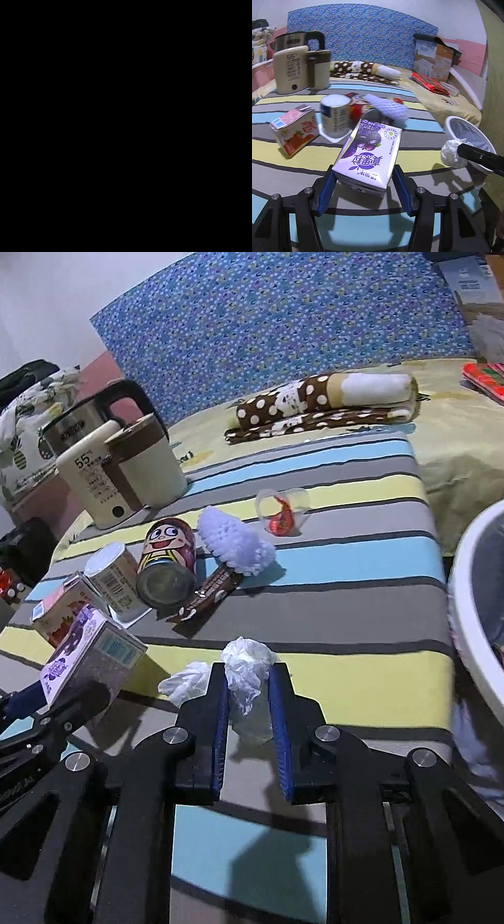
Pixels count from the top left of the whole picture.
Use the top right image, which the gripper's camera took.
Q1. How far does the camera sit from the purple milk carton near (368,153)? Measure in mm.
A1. about 105 mm

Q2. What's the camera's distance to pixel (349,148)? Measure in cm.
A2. about 10.7 cm

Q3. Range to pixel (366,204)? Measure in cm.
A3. about 11.5 cm

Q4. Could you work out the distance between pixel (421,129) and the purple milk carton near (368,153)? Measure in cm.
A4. about 19.2 cm

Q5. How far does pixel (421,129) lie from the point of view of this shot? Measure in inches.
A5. about 10.3 in

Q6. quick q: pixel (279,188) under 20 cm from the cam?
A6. yes

